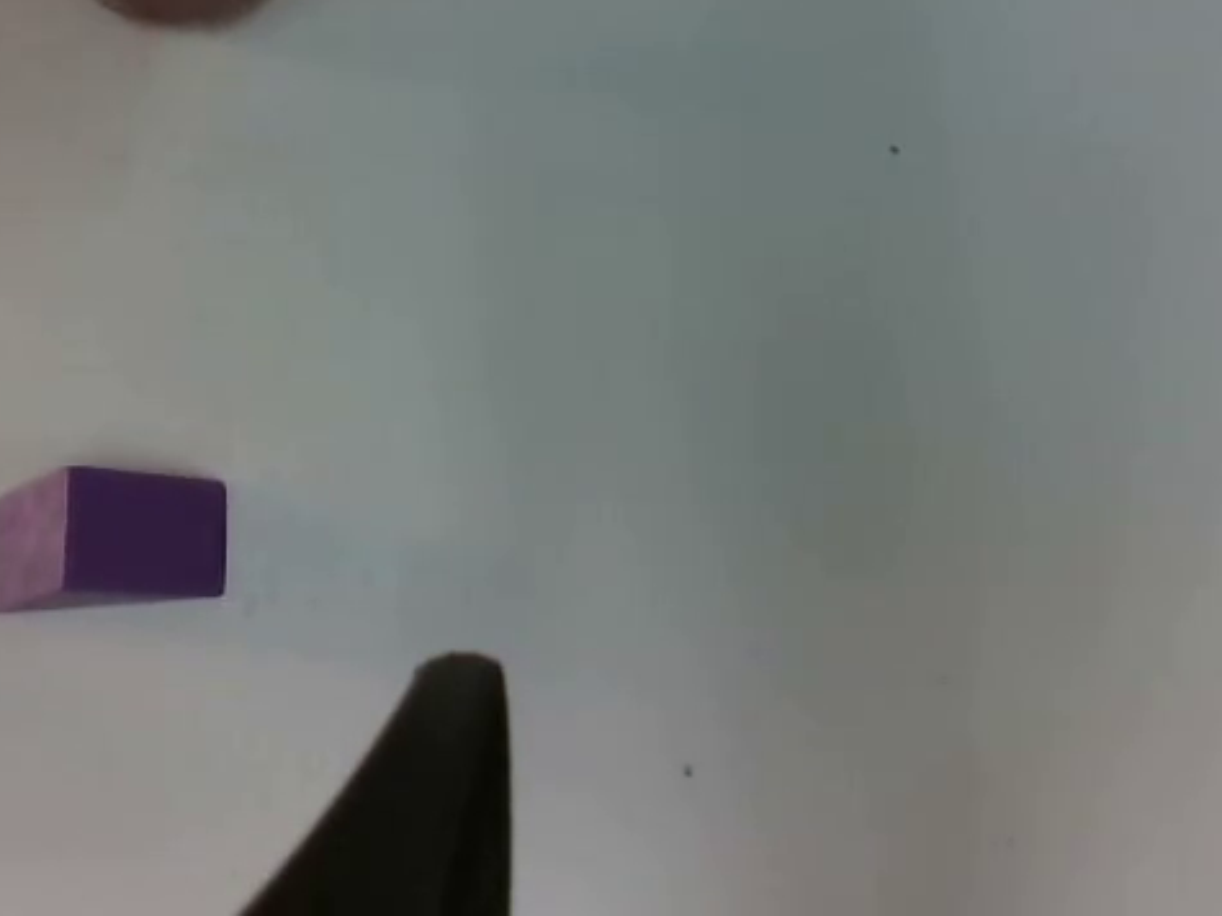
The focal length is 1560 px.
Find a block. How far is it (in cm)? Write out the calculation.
Pixel: (81, 536)
Endpoints: (105, 469), (105, 600)
Span in the image = 600 - 469 = 131 px
Actual span ≈ 3.1 cm
Depth = focal length * actual span / span in the image = 1560 * 3.1 / 131 = 36.9 cm
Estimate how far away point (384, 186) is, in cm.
42.5
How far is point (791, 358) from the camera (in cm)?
40.4
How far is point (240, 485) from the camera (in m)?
0.399
